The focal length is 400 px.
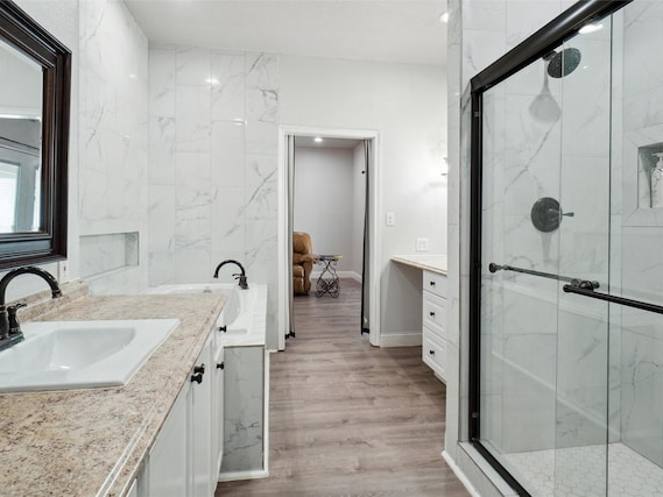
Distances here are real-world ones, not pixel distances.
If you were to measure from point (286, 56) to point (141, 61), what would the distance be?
1.19 m

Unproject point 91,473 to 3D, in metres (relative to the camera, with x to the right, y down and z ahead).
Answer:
(-0.32, 0.30, 0.53)

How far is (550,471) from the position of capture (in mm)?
1554

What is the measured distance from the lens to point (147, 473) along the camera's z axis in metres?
0.69

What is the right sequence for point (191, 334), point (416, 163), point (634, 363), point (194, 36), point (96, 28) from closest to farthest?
point (191, 334) < point (634, 363) < point (96, 28) < point (194, 36) < point (416, 163)

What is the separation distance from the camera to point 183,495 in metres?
0.99

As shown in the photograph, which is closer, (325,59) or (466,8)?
(466,8)

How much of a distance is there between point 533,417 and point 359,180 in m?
6.10

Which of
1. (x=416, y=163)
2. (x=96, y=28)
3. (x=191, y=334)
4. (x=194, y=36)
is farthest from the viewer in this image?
(x=416, y=163)

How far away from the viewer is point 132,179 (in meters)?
2.98

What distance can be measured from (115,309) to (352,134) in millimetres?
2719

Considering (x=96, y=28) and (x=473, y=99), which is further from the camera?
(x=96, y=28)

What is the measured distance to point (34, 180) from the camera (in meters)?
1.52

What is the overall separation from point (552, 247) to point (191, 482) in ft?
4.93

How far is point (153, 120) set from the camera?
335cm

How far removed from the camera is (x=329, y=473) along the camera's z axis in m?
1.85

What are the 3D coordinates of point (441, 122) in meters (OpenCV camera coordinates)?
(1.06, -1.21, 3.82)

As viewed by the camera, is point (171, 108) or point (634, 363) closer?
point (634, 363)

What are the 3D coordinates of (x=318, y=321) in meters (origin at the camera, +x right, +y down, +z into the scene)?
(-0.15, 0.86, 4.63)

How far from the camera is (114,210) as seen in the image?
8.61ft

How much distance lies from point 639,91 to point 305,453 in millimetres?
2226

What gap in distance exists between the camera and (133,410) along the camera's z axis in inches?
28.0

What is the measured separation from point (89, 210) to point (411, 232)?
2.67m
